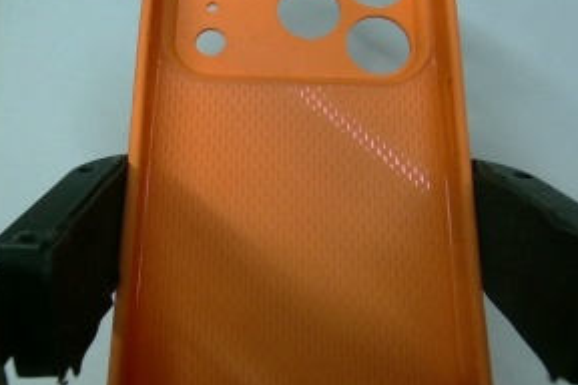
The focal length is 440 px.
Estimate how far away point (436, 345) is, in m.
0.082
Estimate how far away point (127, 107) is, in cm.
16.5
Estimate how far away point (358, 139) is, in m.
0.092
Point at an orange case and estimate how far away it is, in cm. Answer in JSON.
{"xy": [302, 283], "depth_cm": 8.5}
